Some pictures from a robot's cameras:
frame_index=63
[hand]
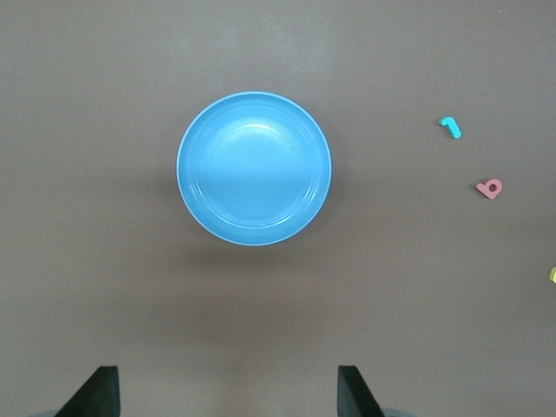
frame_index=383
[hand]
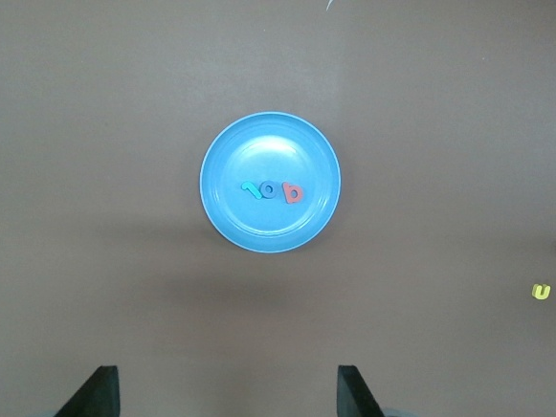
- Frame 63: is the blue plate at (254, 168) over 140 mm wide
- yes
